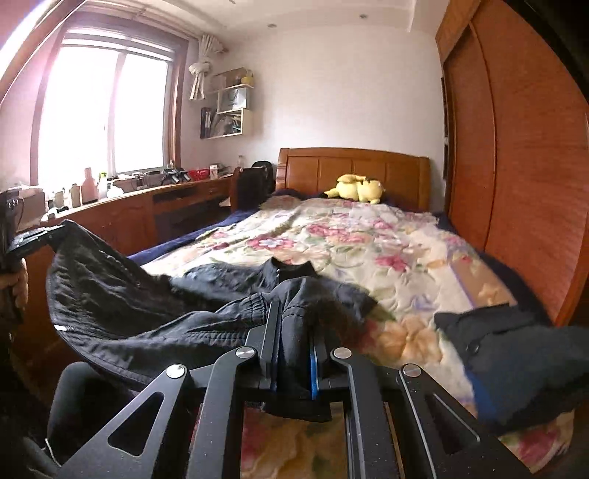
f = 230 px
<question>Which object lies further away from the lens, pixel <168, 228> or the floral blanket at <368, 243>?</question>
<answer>pixel <168, 228></answer>
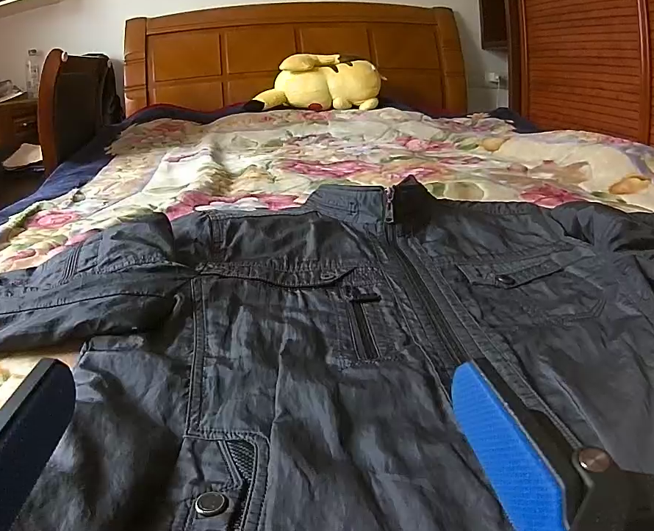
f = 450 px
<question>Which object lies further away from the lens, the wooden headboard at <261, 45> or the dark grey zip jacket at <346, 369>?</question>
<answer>the wooden headboard</answer>
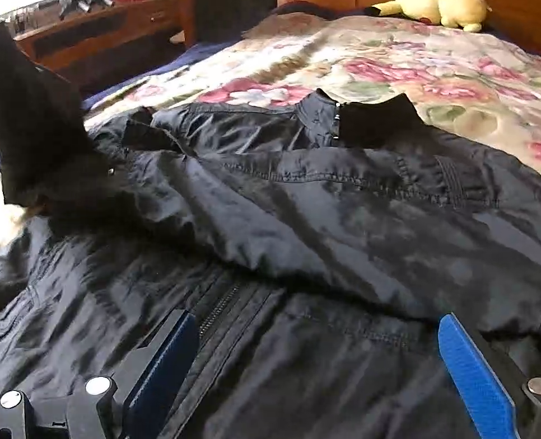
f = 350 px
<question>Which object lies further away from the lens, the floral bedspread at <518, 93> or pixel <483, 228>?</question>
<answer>the floral bedspread at <518, 93></answer>
